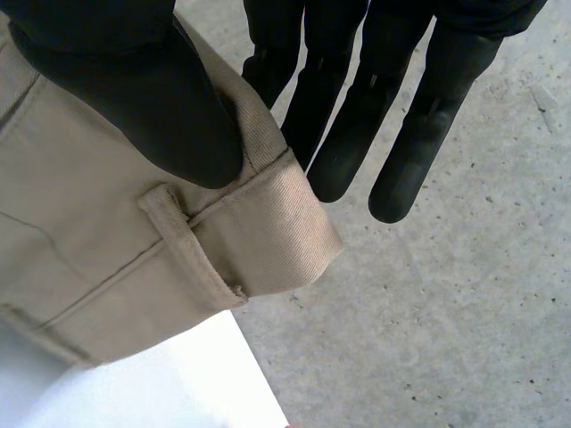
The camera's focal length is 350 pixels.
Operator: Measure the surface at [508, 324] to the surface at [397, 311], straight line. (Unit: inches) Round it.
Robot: I'd say 7 inches.
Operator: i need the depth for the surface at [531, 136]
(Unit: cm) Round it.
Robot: Its depth is about 51 centimetres.
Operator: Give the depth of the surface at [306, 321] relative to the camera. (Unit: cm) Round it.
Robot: The surface at [306, 321] sits about 58 centimetres away.
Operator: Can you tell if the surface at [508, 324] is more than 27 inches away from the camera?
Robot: no
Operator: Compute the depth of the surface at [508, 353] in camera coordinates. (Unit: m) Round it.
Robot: Close to 0.54 metres.
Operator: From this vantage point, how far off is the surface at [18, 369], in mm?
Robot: 225 millimetres.
